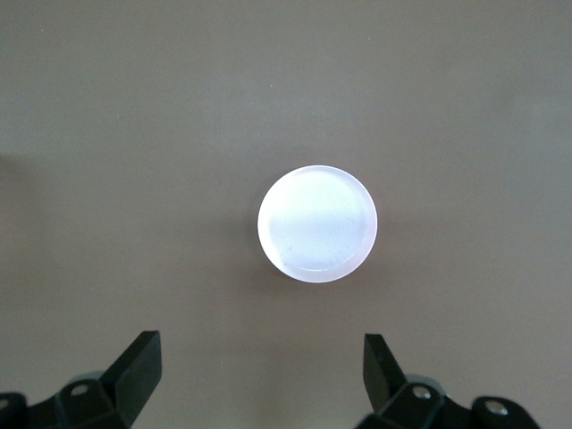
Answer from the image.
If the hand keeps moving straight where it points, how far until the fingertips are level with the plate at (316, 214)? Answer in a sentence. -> Counting only the direction the gripper points, the plate at (316, 214) is ahead of the jaw tips by 387 mm.
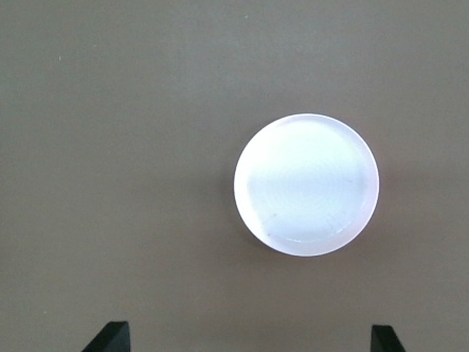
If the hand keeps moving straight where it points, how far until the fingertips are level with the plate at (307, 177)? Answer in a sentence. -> Counting only the direction the gripper points, the plate at (307, 177) is ahead of the jaw tips by 376 mm.
